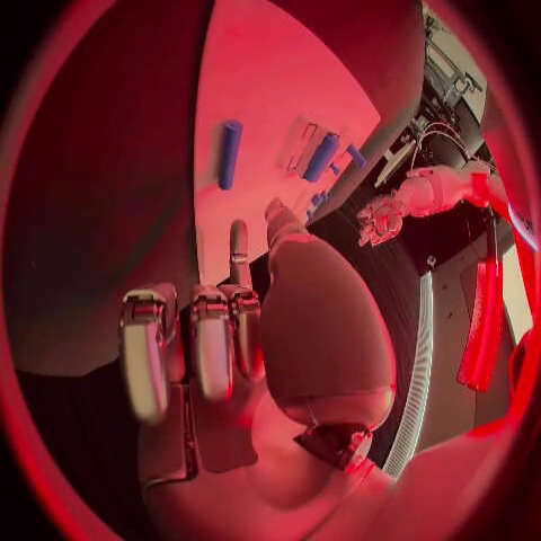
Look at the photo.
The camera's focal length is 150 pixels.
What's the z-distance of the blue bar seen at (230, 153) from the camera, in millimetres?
110 millimetres

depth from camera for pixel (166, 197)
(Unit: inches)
4.6 inches

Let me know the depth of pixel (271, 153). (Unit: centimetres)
15.9 centimetres

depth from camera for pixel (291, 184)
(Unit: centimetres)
24.4 centimetres

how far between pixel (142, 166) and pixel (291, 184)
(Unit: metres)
0.220 metres

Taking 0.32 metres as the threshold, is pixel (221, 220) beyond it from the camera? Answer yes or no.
no

